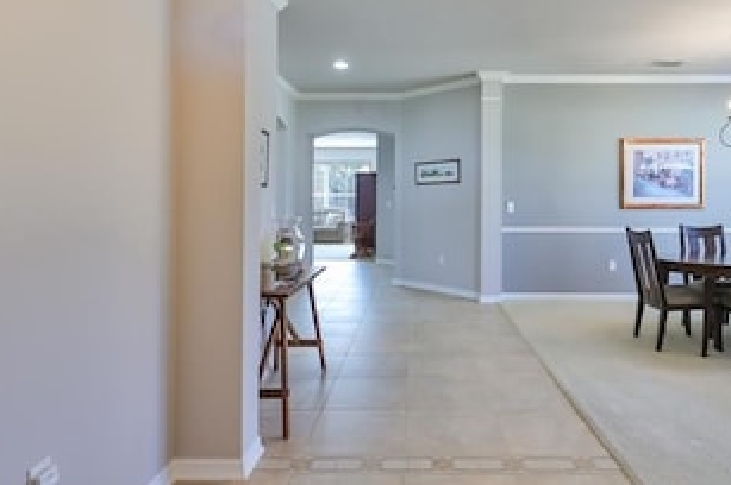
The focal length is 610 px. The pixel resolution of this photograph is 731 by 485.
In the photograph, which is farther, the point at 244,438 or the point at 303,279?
the point at 303,279

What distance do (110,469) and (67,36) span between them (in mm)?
1451

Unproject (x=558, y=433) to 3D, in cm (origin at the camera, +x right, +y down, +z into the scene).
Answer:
(101, 96, 337)

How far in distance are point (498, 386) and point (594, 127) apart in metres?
4.24

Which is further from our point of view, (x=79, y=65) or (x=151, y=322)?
(x=151, y=322)

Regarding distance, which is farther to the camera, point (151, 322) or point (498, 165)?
point (498, 165)

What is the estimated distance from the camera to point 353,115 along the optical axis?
8511mm

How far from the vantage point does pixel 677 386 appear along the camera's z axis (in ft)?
13.5

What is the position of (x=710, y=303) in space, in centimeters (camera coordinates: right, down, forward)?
(272, 44, 488)

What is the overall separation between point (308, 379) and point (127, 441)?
2068 millimetres

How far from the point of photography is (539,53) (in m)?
5.96

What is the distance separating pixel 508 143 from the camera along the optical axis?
724 cm

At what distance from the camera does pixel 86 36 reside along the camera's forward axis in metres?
1.85

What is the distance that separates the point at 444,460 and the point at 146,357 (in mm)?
1465

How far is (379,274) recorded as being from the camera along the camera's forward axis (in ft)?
31.0

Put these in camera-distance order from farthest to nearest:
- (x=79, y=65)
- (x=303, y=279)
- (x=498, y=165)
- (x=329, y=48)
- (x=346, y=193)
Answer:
(x=346, y=193), (x=498, y=165), (x=329, y=48), (x=303, y=279), (x=79, y=65)

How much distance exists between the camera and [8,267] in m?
1.59

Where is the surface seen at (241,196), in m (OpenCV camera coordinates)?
(-0.52, -0.22, 2.63)

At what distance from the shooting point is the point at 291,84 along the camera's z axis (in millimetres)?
7852

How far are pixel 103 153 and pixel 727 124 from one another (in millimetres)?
7265

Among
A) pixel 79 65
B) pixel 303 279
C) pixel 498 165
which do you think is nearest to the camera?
pixel 79 65

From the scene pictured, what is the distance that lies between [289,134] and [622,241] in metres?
4.50

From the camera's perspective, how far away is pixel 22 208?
1618 millimetres
